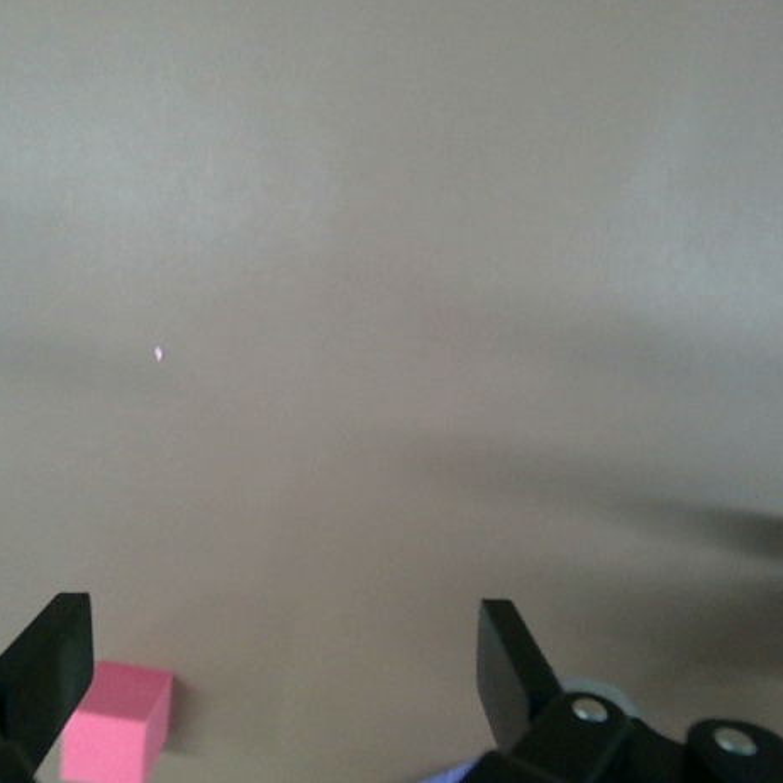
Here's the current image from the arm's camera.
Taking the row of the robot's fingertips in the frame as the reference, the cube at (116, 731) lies below it.
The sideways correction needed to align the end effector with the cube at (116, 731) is 14 centimeters to the left.
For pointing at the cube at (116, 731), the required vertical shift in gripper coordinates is down.
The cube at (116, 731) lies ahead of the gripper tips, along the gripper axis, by 28 centimeters.
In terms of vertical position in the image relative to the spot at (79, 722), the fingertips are further up.
